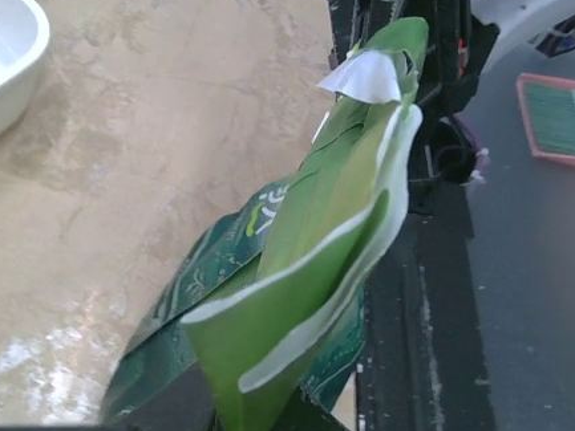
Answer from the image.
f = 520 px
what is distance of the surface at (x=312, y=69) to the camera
59.6 cm.

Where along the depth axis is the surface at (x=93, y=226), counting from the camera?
40.1 cm.

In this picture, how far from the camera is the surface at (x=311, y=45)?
62.2 cm.

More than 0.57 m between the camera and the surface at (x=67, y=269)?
No.

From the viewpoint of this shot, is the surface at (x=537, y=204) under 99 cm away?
Yes.

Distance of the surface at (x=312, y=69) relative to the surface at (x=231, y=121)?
13.9 cm.

